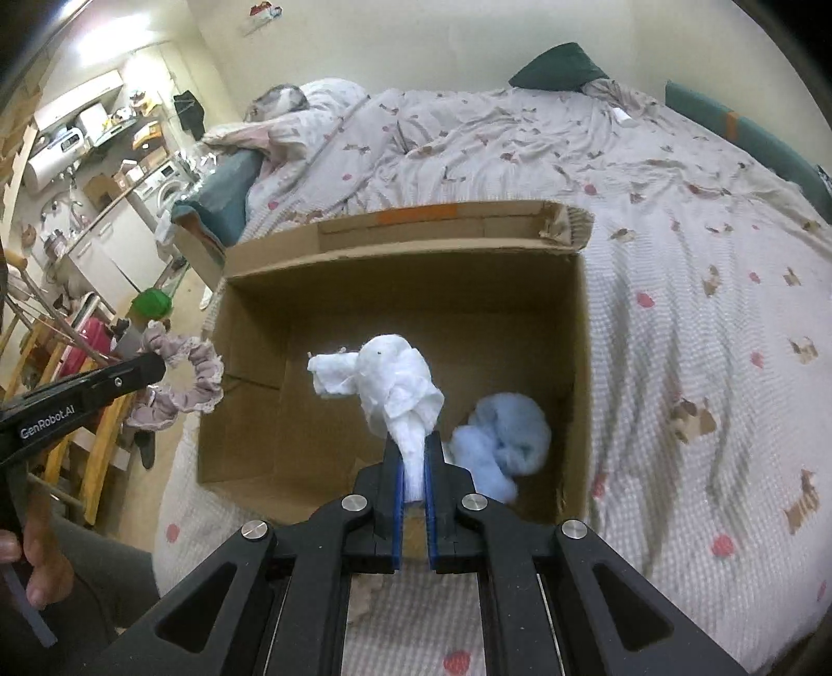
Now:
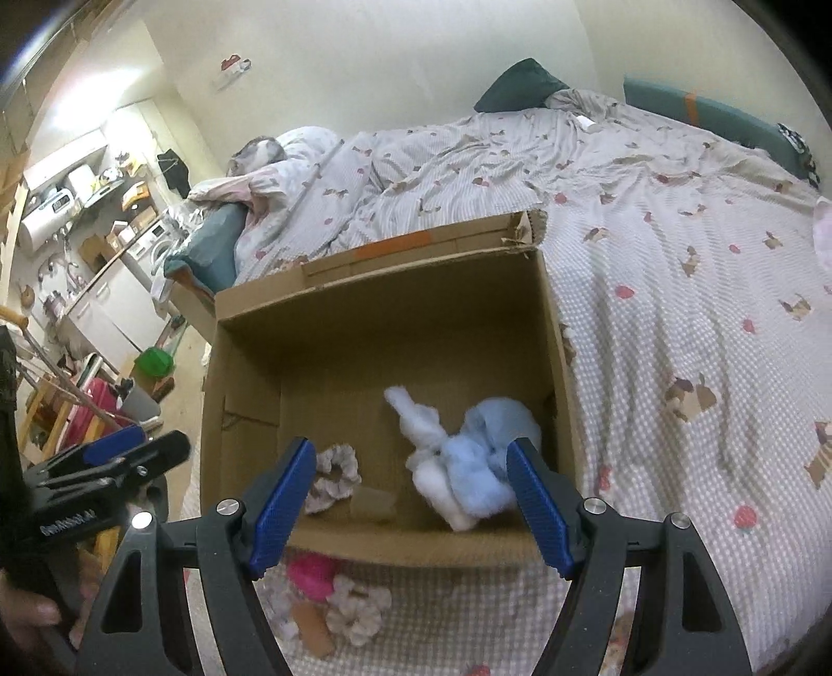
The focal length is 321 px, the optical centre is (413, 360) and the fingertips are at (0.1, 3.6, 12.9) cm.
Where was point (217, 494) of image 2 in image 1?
[218, 457]
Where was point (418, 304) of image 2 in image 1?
[443, 285]
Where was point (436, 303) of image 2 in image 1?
[461, 287]
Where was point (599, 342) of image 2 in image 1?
[613, 347]
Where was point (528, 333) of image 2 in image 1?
[550, 328]
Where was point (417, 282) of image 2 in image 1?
[443, 263]
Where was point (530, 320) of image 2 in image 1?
[554, 316]
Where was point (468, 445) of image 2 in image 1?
[478, 437]
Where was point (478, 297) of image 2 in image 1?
[506, 287]
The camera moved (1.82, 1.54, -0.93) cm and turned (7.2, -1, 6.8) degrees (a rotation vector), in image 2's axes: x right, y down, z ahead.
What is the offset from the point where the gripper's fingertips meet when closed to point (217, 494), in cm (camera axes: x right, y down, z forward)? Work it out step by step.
In image 1: (218, 457)
Lens distortion: too large to triangulate
Estimated depth ≈ 22.8 cm
Right of the camera ≈ -17.5 cm
Down from the camera ≈ 11.9 cm
Offset = (right, down, depth) - fingertips = (-17.5, 11.9, 22.8) - (0.1, 3.6, 12.9) = (-17.6, 8.3, 9.9) cm
Between the fingers? no
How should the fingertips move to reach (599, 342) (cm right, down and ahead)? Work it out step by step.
In image 1: (613, 347)
Lens distortion: too large to triangulate
Estimated depth ≈ 28.0 cm
Right of the camera ≈ 18.4 cm
Down from the camera ≈ -1.8 cm
Offset = (right, down, depth) - fingertips = (18.4, -1.8, 28.0) - (0.1, 3.6, 12.9) = (18.3, -5.4, 15.1) cm
Between the fingers? no
